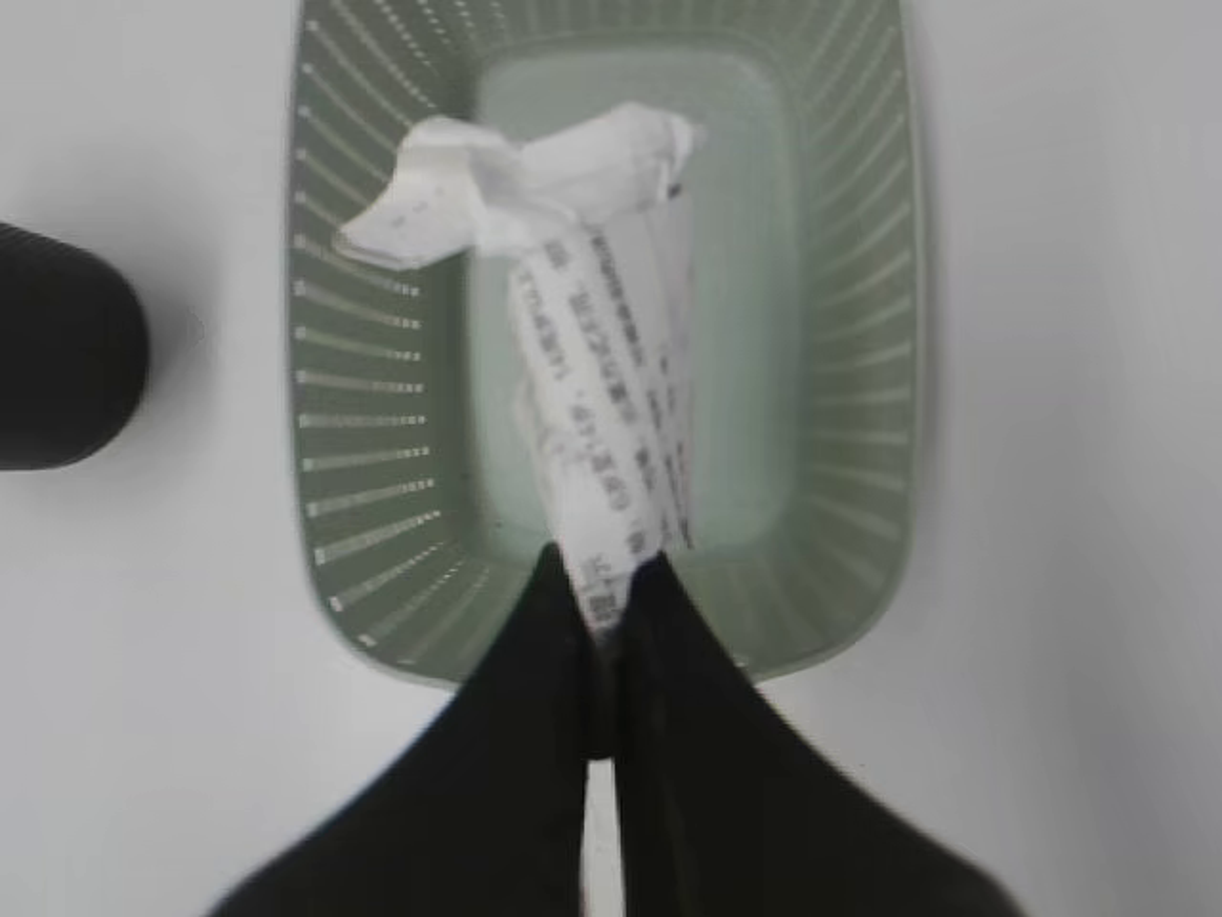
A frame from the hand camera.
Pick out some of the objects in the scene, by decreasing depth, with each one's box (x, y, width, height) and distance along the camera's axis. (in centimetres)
1. black cylindrical object: [0, 224, 151, 246]; 29.0 cm
2. green plastic basket: [288, 0, 636, 682]; 27.6 cm

